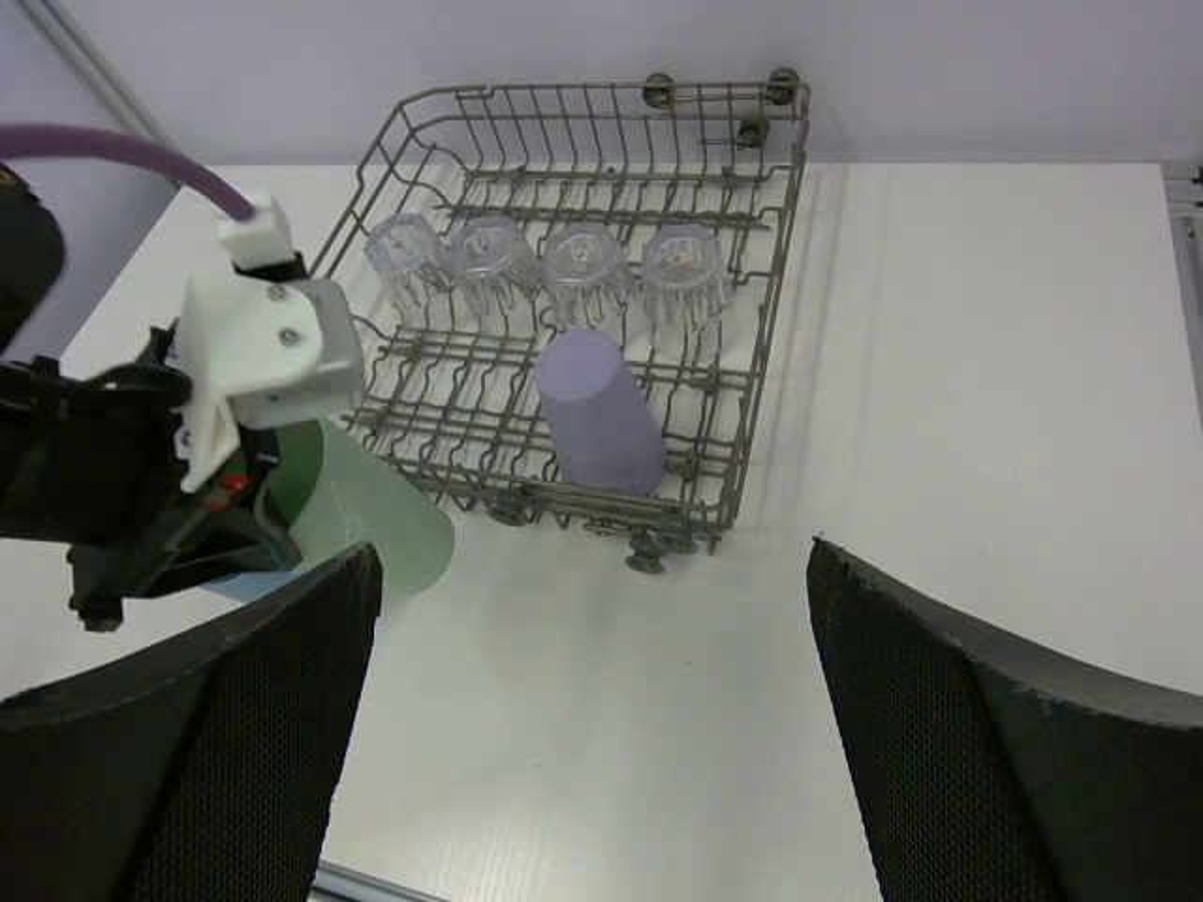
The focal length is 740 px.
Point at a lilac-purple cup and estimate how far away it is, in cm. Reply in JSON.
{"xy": [608, 440], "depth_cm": 51.3}
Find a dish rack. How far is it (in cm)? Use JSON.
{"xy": [628, 158], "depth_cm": 78.7}
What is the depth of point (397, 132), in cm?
85.1
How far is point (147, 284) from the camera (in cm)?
86.0
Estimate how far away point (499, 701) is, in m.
0.528
